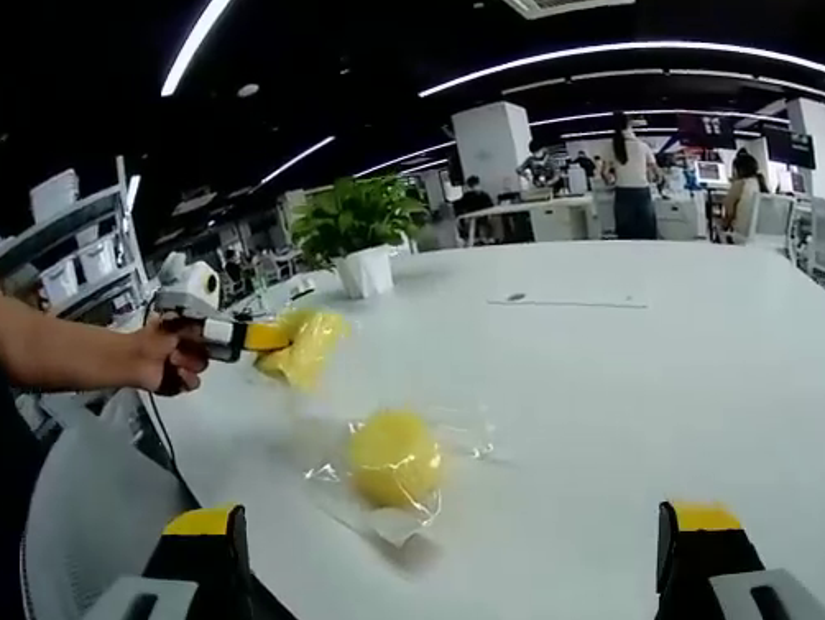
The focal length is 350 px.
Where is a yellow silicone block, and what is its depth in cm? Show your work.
Location: (393, 454)
Endpoints: (350, 460), (441, 460)
Size in the image = 441 - 350 = 91 px
Real size ~ 7.2 cm
Depth = focal length * real size / size in the image = 350 * 7.2 / 91 = 27.7 cm
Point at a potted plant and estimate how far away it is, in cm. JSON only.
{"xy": [345, 227], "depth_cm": 74.4}
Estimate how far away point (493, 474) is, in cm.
26.9
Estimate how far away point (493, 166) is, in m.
4.727
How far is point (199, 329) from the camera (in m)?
0.300
